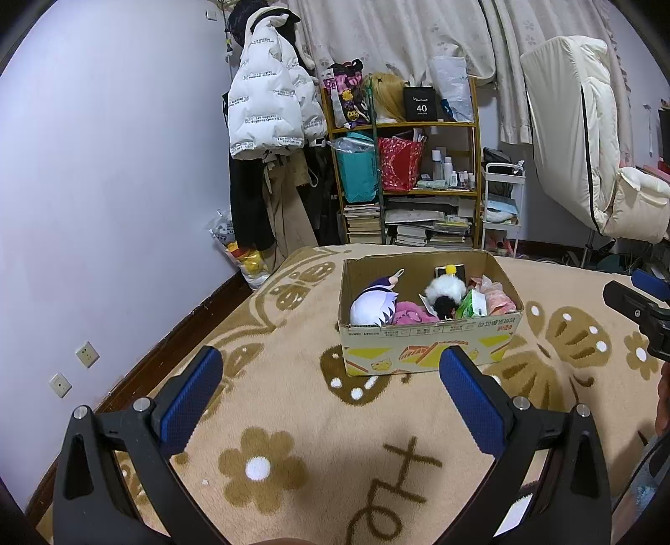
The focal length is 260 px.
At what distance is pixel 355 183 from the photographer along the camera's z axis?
114.3 cm

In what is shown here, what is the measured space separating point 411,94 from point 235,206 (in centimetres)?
94.8

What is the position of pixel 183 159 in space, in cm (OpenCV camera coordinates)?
(-71.0, -55.0, 100.5)

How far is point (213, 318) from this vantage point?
1279mm

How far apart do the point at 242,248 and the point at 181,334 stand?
1.758 feet

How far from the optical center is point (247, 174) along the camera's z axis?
1.063m

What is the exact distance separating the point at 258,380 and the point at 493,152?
1220mm

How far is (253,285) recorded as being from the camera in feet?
4.488

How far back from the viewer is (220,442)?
271mm

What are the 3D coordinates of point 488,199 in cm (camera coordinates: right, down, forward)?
(75.9, -35.9, 104.4)

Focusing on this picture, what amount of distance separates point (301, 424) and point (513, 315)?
305mm

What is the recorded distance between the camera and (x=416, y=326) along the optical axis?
0.913 feet

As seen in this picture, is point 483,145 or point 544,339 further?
point 483,145

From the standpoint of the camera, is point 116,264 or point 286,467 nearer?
point 286,467

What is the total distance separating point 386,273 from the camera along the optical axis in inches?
16.26

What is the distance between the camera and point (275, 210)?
3.988 feet

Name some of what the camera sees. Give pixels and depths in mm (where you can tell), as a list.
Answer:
- white-and-black fluffy toy (443, 291): 328 mm
- pink plush (408, 311): 329 mm
- pale lilac wall (104, 167)
- white-and-purple plush doll (373, 305): 296 mm
- green-and-white tissue pack (473, 304): 285 mm
- cardboard box (426, 349): 305 mm

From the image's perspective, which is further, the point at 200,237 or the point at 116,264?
the point at 200,237
